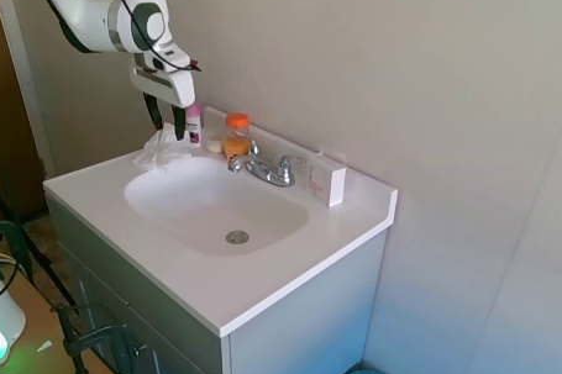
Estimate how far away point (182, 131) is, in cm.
113.7
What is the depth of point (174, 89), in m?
1.03
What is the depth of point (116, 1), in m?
0.90
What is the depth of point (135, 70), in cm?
111.8
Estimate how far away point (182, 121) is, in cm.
111.9
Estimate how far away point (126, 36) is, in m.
0.90
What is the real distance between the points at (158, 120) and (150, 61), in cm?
18.9
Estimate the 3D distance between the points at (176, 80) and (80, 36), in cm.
19.3
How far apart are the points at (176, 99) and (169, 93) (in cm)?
2.2
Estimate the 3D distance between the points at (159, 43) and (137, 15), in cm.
11.7
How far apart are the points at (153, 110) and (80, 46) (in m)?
0.24
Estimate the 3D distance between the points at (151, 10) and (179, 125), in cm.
26.6
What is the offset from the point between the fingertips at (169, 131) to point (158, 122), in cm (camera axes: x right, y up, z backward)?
-3.0, 2.4, -1.3
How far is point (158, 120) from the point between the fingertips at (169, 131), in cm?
4.3
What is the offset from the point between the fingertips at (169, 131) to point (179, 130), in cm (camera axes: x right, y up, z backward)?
3.4, -0.7, 4.5
